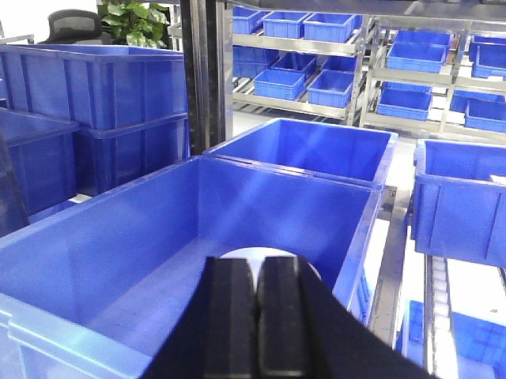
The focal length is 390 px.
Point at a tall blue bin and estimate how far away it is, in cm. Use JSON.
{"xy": [37, 140], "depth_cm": 74.1}
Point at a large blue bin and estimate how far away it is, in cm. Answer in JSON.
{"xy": [353, 155], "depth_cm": 104.6}
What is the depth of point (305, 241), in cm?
68.0
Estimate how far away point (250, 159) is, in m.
0.944
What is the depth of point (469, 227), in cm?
72.8
